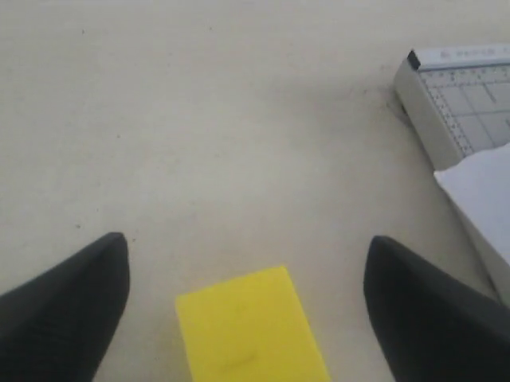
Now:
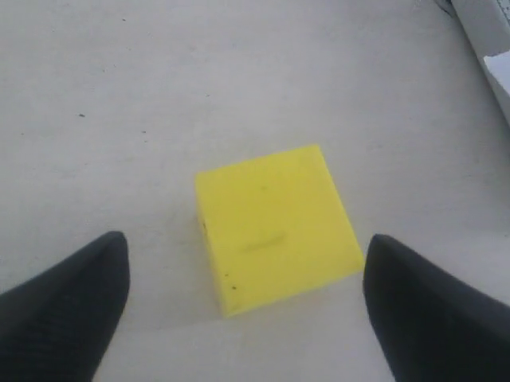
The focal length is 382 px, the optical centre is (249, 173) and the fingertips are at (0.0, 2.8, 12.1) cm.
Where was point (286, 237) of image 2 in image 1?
[258, 357]
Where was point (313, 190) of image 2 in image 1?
[281, 311]
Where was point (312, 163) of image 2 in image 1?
[281, 285]
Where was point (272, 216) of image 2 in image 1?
[245, 337]
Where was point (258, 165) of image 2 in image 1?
[233, 286]
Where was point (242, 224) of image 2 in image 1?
[218, 344]
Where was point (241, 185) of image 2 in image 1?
[217, 306]
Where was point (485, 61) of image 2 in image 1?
[436, 176]
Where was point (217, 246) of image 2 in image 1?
[195, 367]
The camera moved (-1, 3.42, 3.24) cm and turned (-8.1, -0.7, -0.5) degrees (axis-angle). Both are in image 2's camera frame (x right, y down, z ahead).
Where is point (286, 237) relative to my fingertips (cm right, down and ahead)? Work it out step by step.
In image 1: (258, 357)
Lens distortion: small
Corrected for the turn = (258, 357) rotated by (8.1, 0.7, 0.5) degrees = (261, 294)
Disparity in y = 294 − 237 = 57 px
Pixels from centre = 294 − 173 = 121 px
Depth = (focal length × move down − pixels from centre × move ahead) / disparity = (382 × 3.42 − 121 × 3.24) / 57 = (1306.44 − 392.04) / 57 = 914.4 / 57 = 16.0 cm
Right of the camera = (x − centre x) × depth / focal length = (286 − 249) × 16.0 / 382 = 1.5 cm
Down from the camera = (y − centre y) × depth / focal length = (237 − 173) × 16.0 / 382 = 2.7 cm
Offset = (right, down, depth) − fingertips = (1.5, 2.7, 16.0) − (0.0, 2.8, 12.1) = (1.5, -0.1, 3.9) cm
Is that point where the fingertips would close? no
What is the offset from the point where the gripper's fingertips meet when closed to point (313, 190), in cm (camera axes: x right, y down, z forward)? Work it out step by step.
In image 1: (281, 311)
Lens distortion: small
Corrected for the turn = (281, 311) rotated by (8.1, 0.7, 0.5) degrees = (283, 253)
Disparity in y = 253 − 190 = 63 px
Pixels from centre = 253 − 173 = 80 px
Depth = (focal length × move down − pixels from centre × move ahead) / disparity = (382 × 3.42 − 80 × 3.24) / 63 = (1306.44 − 259.2) / 63 = 1047.24 / 63 = 16.6 cm
Right of the camera = (x − centre x) × depth / focal length = (313 − 249) × 16.6 / 382 = 2.8 cm
Down from the camera = (y − centre y) × depth / focal length = (190 − 173) × 16.6 / 382 = 0.7 cm
Offset = (right, down, depth) − fingertips = (2.8, 0.7, 16.6) − (0.0, 2.8, 12.1) = (2.8, -2.1, 4.5) cm
Is that point where the fingertips would close? no
